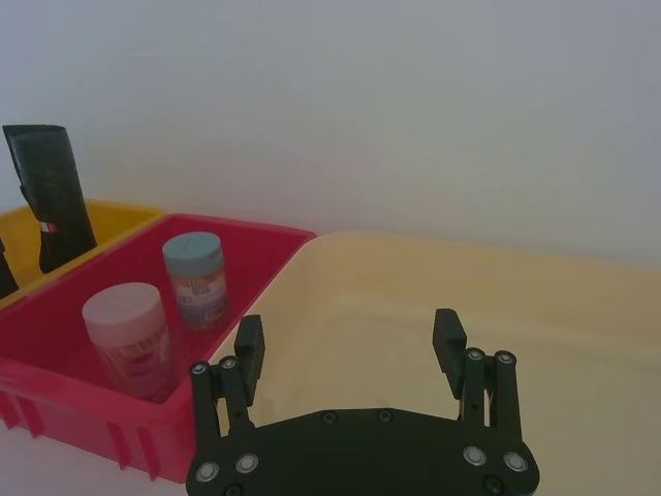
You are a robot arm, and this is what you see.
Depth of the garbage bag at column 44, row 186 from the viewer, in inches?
15.2 in

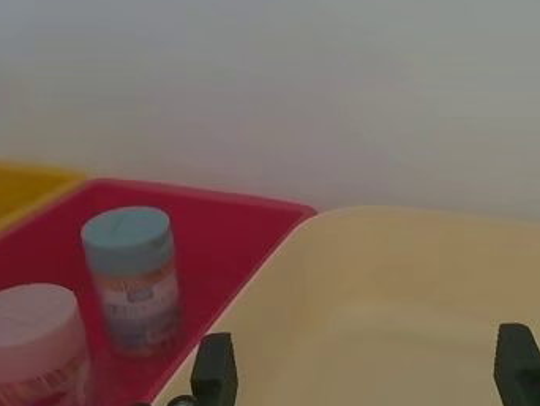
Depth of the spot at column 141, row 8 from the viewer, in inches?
17.6 in

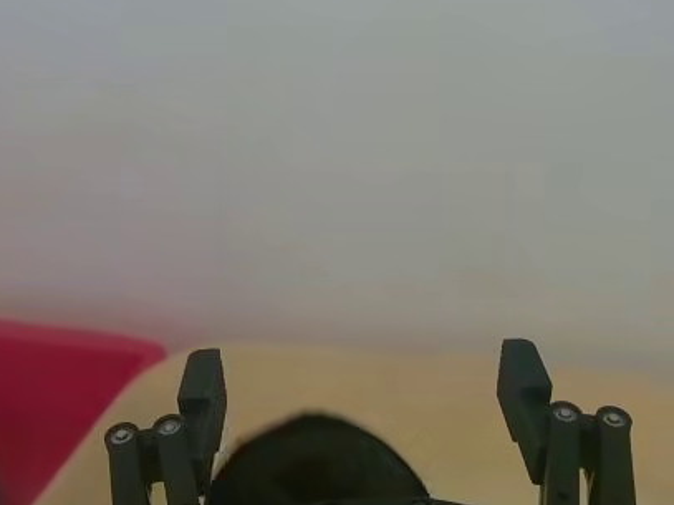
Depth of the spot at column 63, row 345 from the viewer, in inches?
14.5 in

